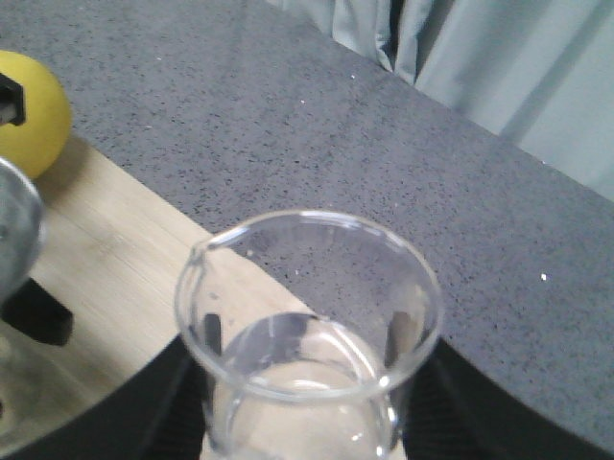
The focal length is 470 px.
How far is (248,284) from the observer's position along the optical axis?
11.5 cm

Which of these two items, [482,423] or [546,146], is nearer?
[482,423]

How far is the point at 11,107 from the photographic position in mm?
187

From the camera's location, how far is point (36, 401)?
0.661 feet

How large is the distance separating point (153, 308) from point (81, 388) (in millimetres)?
49

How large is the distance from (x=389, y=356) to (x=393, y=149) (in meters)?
0.332

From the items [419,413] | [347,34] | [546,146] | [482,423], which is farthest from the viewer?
[347,34]

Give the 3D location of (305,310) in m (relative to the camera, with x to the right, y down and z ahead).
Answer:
(-0.001, 0.023, 0.120)

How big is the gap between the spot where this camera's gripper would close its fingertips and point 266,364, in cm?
3.0

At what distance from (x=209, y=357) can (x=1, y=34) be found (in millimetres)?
412

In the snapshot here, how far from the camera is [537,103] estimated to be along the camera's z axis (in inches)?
19.28

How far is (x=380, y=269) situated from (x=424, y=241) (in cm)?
26.1

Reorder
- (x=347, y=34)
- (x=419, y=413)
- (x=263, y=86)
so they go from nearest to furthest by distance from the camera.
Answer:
(x=419, y=413)
(x=263, y=86)
(x=347, y=34)

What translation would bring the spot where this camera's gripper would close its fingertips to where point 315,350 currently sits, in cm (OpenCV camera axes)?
(0.1, 0.8, 2.6)

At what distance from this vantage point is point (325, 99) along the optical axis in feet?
1.491

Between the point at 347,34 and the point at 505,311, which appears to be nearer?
the point at 505,311

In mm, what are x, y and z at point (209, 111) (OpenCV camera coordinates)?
(-84, -90, 392)

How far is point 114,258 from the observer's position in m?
0.256

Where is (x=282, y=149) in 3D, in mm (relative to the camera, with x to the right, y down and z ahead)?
(-23, -59, 387)

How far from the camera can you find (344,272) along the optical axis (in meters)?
0.116

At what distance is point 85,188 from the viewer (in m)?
0.281

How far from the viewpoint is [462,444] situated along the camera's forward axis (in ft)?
0.239

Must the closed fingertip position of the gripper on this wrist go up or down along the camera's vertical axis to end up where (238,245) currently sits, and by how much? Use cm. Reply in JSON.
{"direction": "up", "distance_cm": 2.6}

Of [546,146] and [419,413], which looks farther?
[546,146]

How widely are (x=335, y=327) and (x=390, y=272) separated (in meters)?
0.038

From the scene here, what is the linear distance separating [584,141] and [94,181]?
45.2cm

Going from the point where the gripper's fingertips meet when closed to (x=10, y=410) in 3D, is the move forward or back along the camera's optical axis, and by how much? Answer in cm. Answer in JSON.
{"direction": "forward", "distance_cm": 6.8}
